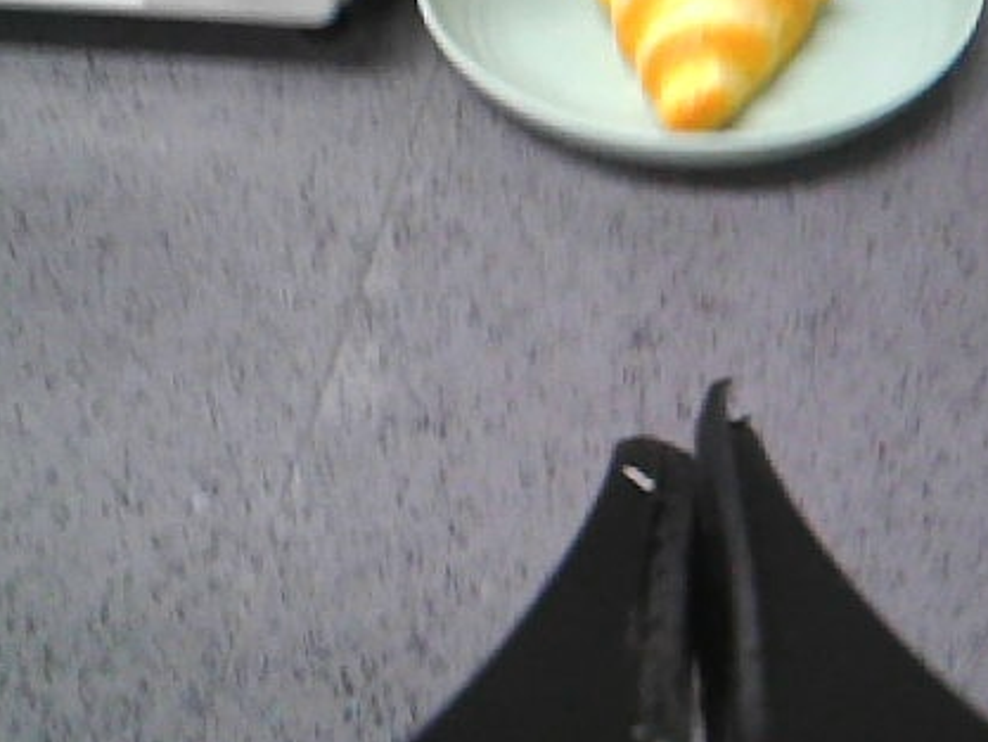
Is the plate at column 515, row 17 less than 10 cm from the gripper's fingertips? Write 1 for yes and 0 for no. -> 0
